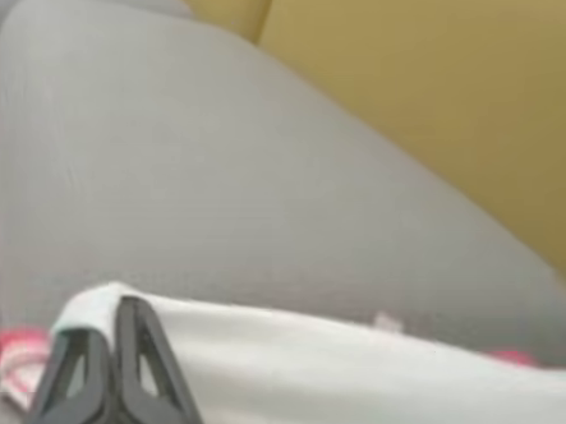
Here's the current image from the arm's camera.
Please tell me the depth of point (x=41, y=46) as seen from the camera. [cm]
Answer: 95.3 centimeters.
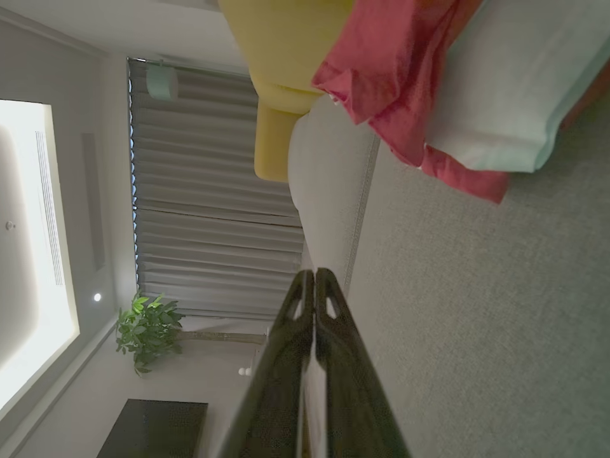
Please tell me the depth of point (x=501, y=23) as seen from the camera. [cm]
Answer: 12.6 centimeters.
